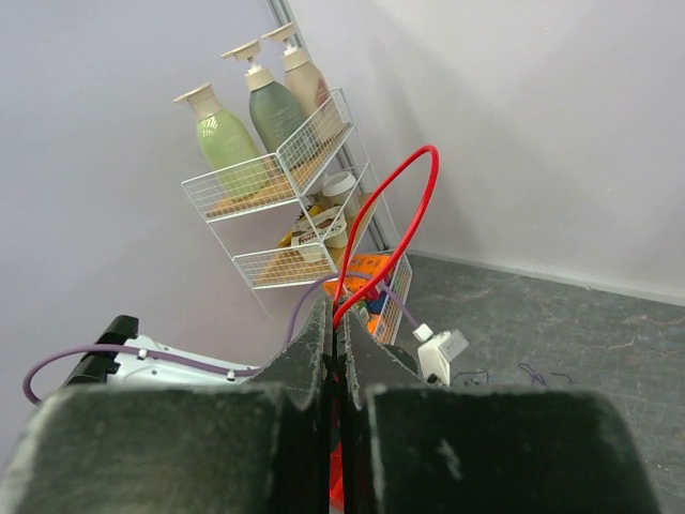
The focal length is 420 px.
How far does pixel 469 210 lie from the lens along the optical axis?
0.921 meters

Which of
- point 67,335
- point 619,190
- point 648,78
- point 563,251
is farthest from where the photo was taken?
point 563,251

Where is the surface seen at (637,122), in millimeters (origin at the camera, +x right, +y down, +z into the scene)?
(428, -195, 596)

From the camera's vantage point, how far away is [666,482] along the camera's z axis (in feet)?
0.097

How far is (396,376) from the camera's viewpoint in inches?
3.23

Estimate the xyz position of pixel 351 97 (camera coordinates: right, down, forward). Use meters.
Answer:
(0.025, -0.369, 0.965)

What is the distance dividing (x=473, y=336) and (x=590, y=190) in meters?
0.332

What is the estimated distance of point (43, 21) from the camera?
2.184ft

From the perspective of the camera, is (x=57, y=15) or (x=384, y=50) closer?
(x=57, y=15)

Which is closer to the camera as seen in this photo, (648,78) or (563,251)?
(648,78)

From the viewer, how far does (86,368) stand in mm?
405

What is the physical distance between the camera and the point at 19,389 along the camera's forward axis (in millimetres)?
726

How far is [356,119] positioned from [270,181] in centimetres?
38.8

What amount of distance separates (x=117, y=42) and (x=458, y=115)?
635 millimetres

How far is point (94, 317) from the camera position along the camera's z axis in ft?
2.566

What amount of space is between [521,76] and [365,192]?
1.415 ft

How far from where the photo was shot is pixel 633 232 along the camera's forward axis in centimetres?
69.7

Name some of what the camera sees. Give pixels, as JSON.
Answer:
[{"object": "red cable", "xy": [431, 151]}]
